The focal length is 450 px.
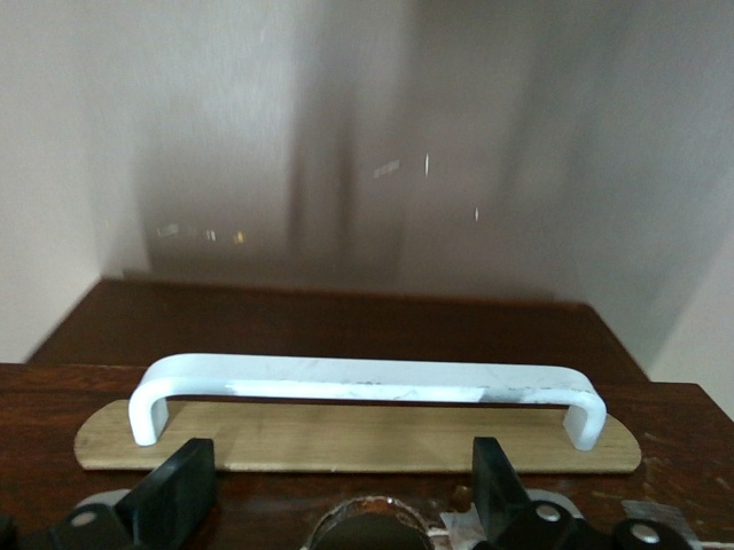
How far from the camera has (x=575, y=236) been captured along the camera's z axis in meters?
0.296

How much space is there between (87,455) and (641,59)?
12.58 inches

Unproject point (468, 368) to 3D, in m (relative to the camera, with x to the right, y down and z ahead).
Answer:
(0.036, 0.032, 0.161)

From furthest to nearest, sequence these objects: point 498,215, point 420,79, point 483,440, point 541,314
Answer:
point 541,314 → point 498,215 → point 420,79 → point 483,440

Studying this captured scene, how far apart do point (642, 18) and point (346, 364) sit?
0.775 ft

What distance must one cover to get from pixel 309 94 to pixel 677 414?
244 millimetres

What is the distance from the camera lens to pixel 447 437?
17.5 cm

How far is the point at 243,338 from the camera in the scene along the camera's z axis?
0.824 ft

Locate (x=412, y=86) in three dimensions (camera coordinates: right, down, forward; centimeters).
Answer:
(2.3, -10.6, 24.2)

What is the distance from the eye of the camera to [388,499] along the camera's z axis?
0.155m

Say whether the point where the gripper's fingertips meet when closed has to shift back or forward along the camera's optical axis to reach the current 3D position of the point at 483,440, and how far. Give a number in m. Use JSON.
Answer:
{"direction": "back", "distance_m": 0.022}

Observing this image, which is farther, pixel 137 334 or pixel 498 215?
pixel 498 215

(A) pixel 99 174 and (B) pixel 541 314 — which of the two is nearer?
(A) pixel 99 174

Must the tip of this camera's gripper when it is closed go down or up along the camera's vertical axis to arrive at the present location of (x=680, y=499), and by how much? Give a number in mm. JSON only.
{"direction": "down", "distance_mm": 22}

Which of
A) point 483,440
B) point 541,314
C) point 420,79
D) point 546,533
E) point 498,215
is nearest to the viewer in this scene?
point 546,533

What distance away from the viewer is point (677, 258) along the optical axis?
1.015ft

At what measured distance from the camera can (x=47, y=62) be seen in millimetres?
227

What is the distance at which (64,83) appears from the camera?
23.2cm

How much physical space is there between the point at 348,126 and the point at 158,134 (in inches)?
4.20

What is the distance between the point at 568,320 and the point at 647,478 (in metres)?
0.142

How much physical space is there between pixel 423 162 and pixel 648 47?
133 millimetres

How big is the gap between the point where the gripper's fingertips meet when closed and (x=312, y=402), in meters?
0.028

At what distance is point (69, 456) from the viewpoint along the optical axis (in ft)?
0.526

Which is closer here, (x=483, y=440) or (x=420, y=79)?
(x=483, y=440)

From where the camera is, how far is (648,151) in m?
0.268

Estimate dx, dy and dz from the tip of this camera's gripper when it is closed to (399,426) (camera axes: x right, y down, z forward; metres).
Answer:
(0.022, -0.003, 0.013)

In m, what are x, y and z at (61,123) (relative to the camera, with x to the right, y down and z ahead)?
(-0.170, -0.086, 0.243)
